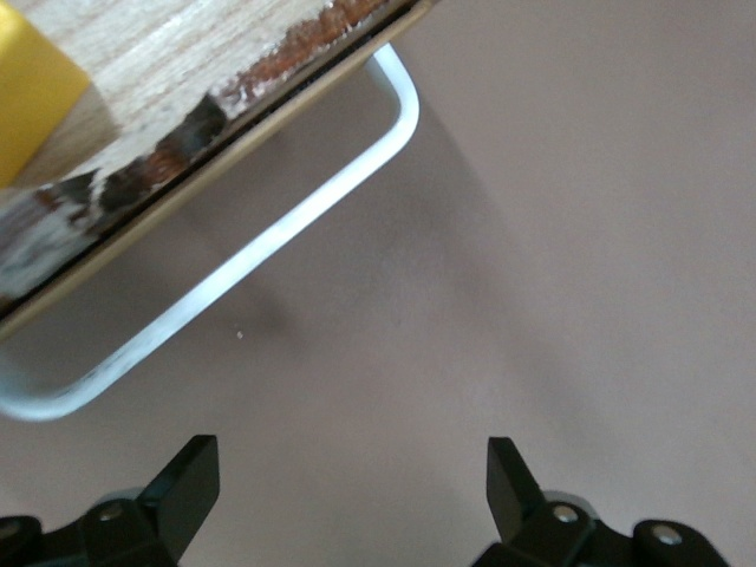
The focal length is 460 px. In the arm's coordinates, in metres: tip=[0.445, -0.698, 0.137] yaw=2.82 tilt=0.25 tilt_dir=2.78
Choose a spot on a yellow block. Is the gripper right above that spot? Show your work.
Yellow block: pixel (43, 83)
Going straight down, the gripper lands at: (311, 362)
Gap right in the image ≈ -0.088 m
Gap up in the image ≈ 0.127 m
Image right, in the arm's axes = (cos(yaw), sin(yaw)) = (cos(2.82), sin(2.82)) = (-0.949, 0.316)
Image up, in the arm's axes = (-sin(yaw), cos(yaw)) = (-0.316, -0.949)
Move = gap right × image right + gap up × image up = -0.088 × (-0.949, 0.316) + 0.127 × (-0.316, -0.949) = (0.043, -0.148) m
Target = tip + move = (0.445, -0.698) + (0.043, -0.148) = (0.488, -0.846) m
Distance to move = √(0.043² + (-0.148)²) = 0.154 m
Lined up (within 0.02 m)? 0.154 ≥ 0.02, so no
